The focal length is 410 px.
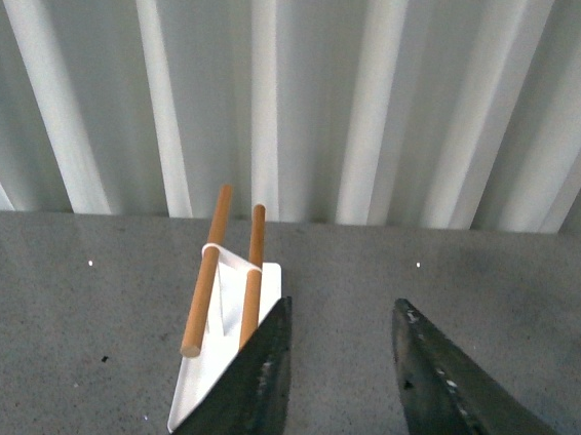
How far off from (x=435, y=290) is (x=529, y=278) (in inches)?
6.19

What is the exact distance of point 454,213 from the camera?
680 millimetres

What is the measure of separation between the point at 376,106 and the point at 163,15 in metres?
0.294

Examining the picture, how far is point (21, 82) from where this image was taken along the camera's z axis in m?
0.592

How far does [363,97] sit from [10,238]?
0.564 metres

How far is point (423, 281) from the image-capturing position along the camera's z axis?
22.83 inches

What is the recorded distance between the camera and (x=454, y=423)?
63mm

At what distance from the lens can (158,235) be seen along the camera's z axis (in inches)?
25.37

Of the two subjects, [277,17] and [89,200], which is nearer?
[277,17]

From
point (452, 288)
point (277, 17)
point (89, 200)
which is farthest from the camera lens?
point (89, 200)

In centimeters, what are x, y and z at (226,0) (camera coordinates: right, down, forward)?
(-8.1, -27.4, 52.4)

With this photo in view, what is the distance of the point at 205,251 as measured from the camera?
1.209ft

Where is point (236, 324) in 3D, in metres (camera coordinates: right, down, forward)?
(-0.064, 0.128, 0.488)

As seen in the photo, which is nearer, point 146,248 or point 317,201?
point 146,248

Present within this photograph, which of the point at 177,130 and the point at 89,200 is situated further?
the point at 89,200

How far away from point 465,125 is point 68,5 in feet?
1.825

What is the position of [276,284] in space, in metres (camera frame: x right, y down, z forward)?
(-0.018, 0.091, 0.553)

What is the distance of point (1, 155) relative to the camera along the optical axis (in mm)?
626

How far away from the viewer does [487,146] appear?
0.611m

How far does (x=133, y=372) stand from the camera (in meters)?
0.428

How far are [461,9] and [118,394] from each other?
0.604m

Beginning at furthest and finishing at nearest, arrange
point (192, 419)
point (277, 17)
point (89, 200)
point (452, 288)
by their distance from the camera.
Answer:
point (89, 200) → point (452, 288) → point (277, 17) → point (192, 419)

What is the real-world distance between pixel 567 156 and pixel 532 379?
0.355m
